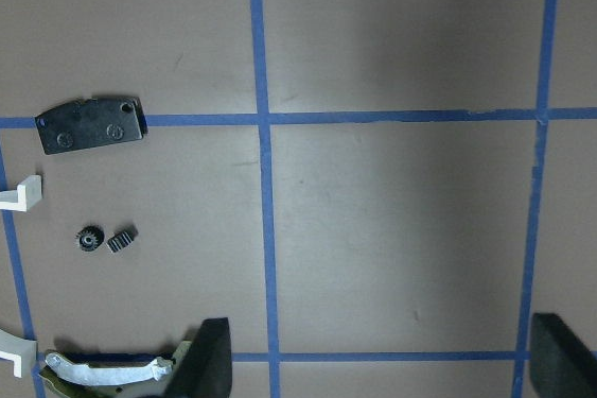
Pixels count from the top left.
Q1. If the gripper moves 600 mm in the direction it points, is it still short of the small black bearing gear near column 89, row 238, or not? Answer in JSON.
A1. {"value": false}

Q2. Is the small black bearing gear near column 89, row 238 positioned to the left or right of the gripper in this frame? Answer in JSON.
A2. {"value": "left"}

